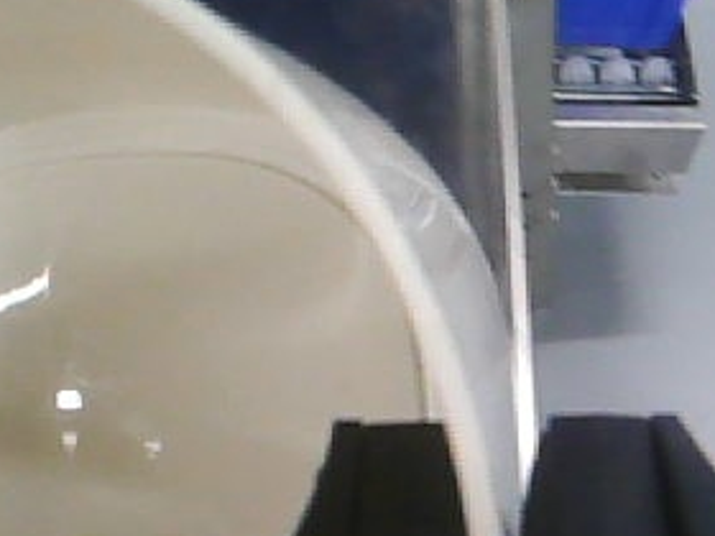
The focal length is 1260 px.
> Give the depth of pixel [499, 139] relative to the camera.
31.7 cm.
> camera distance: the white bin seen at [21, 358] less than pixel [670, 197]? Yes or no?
Yes.
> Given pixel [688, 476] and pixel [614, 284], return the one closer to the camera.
Pixel [688, 476].
